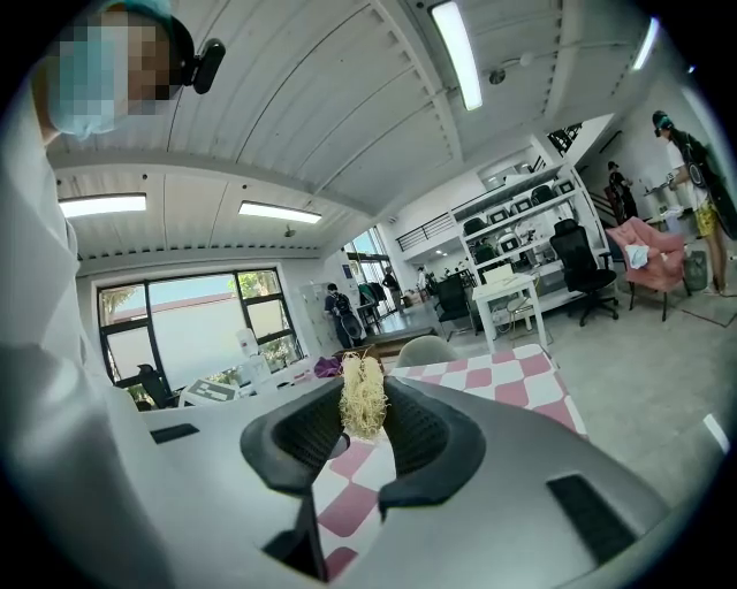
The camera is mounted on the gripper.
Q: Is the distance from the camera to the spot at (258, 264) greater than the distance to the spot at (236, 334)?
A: Yes
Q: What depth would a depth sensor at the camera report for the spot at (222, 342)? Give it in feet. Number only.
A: 8.5
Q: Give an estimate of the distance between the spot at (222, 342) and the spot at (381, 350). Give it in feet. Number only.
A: 9.9
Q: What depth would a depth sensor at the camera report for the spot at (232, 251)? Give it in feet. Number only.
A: 9.1
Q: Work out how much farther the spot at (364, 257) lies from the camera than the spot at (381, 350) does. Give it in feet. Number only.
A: 6.0
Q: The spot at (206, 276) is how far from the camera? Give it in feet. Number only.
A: 8.7
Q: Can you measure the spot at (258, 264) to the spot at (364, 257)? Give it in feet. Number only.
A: 9.4
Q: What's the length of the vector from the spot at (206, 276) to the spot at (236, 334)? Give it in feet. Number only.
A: 4.5
